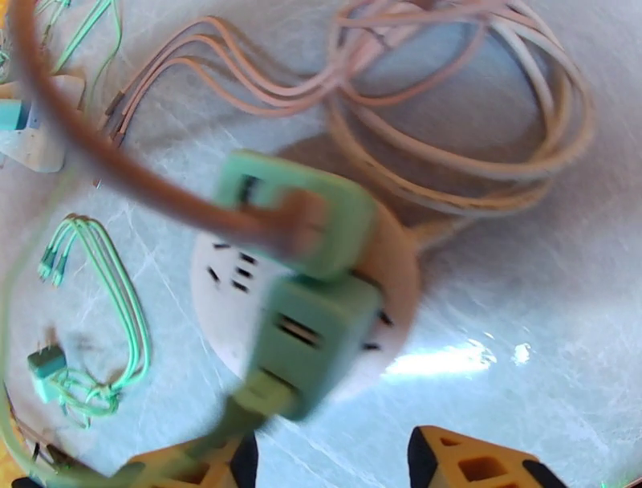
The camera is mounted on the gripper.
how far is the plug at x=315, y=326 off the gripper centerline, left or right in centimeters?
left: 0.6cm
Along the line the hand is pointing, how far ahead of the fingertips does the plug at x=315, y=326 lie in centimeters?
1.1cm
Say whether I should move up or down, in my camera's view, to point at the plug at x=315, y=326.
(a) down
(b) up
b
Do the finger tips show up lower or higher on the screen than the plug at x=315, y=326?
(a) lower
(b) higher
a
